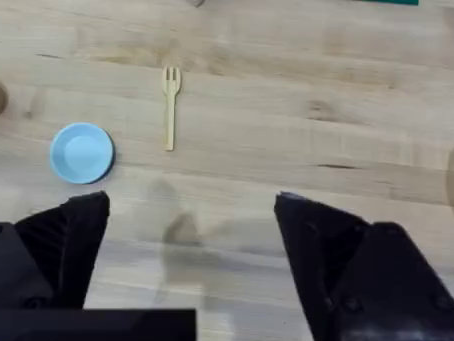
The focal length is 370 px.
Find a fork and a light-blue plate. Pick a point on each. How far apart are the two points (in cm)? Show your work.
Fork: at (171, 80), depth ≈ 47.7 cm
Light-blue plate: at (82, 148), depth ≈ 46.4 cm
Offset across the image ≈ 14.4 cm
Depth offset = 47.7 - 46.4 = 1.3 cm
Straight-line distance = √(offset across the image² + depth offset²) = √(14.4² + 1.3²) = 14.5 cm
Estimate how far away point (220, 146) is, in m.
0.47
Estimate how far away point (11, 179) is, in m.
0.47
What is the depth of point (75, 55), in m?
0.49
